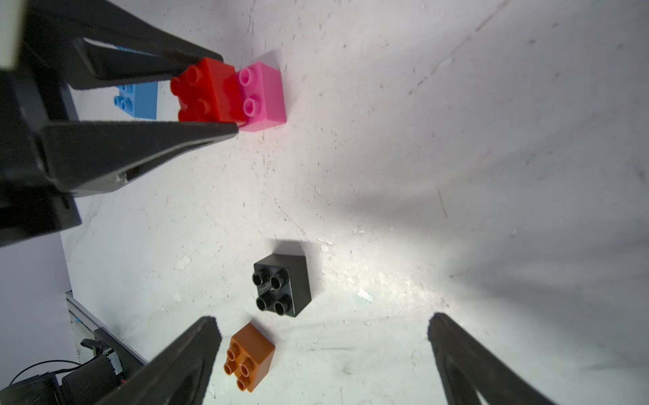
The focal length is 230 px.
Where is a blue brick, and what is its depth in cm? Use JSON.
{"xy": [136, 100], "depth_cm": 21.2}
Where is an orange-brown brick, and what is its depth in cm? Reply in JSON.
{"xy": [251, 350], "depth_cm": 17.9}
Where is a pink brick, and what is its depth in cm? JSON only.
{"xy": [260, 79], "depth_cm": 13.1}
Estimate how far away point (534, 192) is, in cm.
9.4
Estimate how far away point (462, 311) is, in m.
0.114
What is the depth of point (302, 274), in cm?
15.5
